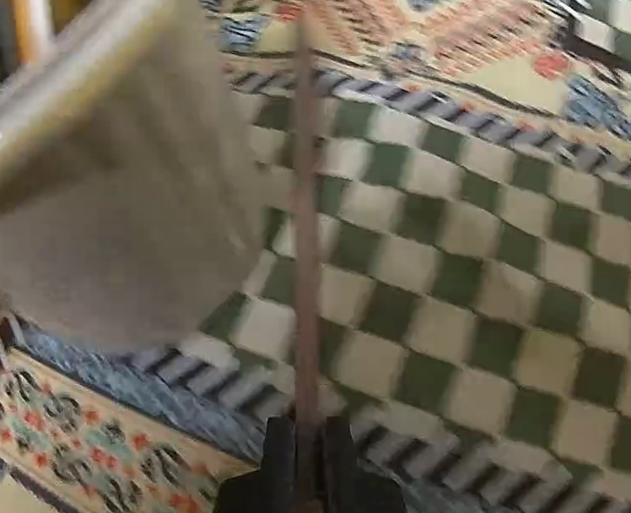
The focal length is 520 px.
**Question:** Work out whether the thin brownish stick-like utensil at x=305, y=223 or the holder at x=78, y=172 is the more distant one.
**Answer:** thin brownish stick-like utensil

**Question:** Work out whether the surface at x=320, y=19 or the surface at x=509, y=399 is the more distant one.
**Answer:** surface at x=320, y=19

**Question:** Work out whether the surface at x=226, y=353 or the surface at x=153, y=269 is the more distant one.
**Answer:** surface at x=226, y=353

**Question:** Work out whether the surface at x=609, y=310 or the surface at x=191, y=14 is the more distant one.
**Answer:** surface at x=609, y=310

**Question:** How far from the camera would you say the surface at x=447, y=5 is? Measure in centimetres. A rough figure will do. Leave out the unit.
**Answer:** 18

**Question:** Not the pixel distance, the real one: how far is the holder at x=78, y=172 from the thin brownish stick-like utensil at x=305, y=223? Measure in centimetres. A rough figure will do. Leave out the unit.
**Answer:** 8

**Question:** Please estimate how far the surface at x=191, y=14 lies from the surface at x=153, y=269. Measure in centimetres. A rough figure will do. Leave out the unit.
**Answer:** 6

